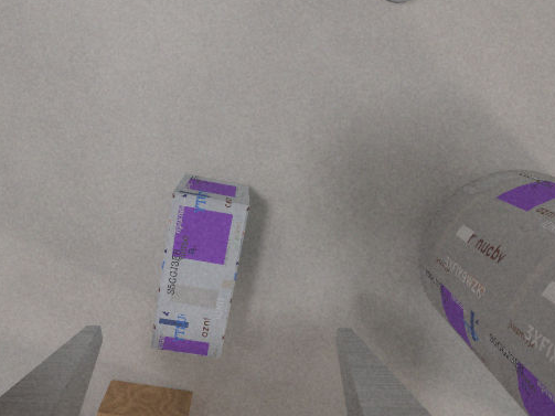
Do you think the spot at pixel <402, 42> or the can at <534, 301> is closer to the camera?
can at <534, 301>
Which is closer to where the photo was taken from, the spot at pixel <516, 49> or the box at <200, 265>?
box at <200, 265>
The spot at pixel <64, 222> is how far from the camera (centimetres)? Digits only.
18.8
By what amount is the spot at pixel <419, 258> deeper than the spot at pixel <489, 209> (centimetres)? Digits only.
3.1
